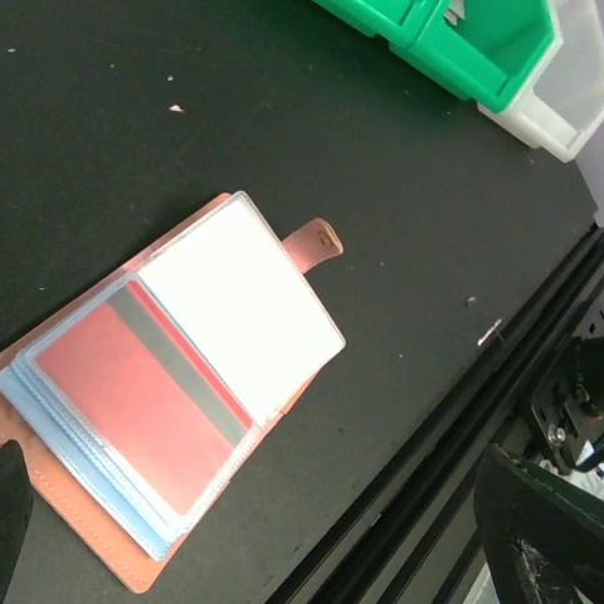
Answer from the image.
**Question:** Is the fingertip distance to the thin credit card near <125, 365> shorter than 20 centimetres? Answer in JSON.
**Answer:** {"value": true}

